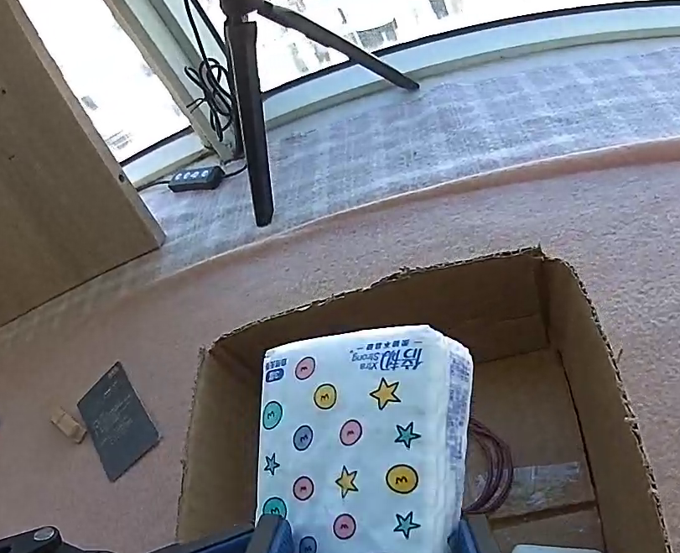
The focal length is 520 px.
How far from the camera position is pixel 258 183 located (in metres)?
0.396

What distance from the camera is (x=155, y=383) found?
13.31 inches

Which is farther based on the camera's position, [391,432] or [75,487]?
[75,487]

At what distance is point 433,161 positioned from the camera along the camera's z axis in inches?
14.91

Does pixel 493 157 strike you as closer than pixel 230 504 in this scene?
No

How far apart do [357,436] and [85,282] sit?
0.459 m

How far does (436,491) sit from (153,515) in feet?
0.756

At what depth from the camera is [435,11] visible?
0.460 meters

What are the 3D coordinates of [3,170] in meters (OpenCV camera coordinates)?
(-0.312, -0.117, 0.408)

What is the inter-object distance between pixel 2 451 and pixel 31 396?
58 millimetres

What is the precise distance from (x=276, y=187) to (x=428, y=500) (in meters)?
0.366

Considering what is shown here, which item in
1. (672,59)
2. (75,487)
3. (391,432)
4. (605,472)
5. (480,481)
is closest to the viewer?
(391,432)

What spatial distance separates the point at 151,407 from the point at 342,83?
348mm

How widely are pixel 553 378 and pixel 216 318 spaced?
8.95 inches

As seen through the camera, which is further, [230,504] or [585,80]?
[585,80]

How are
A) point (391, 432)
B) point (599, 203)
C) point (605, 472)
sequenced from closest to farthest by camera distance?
point (391, 432)
point (605, 472)
point (599, 203)

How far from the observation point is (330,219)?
0.370 metres

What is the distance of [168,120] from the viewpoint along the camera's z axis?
54.4cm

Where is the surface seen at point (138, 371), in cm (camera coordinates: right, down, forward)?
(-14.8, 6.4, 35.5)

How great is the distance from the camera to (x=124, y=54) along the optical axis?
1.585 feet

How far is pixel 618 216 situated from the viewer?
27.6cm

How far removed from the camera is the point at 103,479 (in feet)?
0.994

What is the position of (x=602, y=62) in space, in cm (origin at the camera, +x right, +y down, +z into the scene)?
(22.7, -20.7, 39.9)
